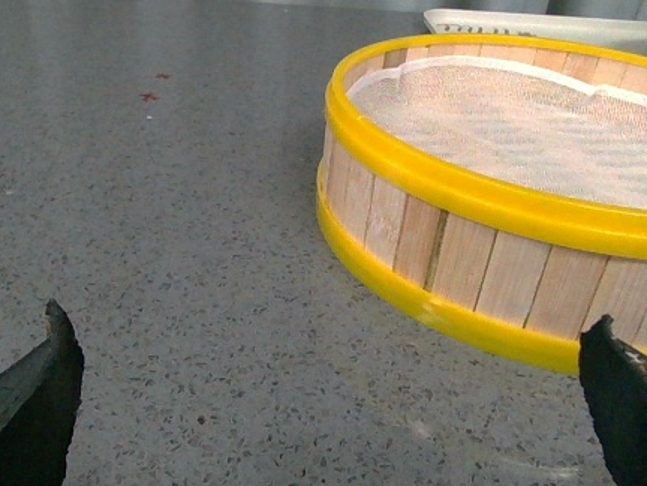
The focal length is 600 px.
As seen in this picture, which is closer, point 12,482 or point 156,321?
point 12,482

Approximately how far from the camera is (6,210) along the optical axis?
0.283 metres

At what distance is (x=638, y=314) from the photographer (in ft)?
0.701

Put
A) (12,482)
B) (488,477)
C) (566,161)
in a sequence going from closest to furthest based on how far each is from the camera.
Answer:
(12,482), (488,477), (566,161)

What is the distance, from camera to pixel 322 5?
2.424 ft

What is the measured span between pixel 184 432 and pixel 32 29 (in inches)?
20.45

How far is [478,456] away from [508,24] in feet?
1.986

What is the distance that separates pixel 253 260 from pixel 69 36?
15.95 inches

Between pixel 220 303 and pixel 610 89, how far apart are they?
0.277 metres

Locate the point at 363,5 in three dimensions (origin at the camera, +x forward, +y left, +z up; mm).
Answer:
(745, -49, 297)

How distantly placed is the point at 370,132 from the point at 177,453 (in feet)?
0.448

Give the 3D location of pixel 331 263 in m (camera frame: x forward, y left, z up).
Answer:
(0.273, -0.003, -0.009)

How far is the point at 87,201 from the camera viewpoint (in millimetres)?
297

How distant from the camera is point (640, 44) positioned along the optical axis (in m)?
0.668

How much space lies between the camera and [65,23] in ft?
1.931

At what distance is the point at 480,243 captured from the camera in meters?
0.215

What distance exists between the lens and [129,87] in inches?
17.31

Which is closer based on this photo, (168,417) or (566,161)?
(168,417)

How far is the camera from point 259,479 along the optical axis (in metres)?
0.177

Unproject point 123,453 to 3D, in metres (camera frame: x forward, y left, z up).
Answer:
(0.178, 0.061, -0.064)

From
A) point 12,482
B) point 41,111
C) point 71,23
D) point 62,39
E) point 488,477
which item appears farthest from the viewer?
point 71,23

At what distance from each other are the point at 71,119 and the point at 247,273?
206mm

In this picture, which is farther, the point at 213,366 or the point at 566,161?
the point at 566,161
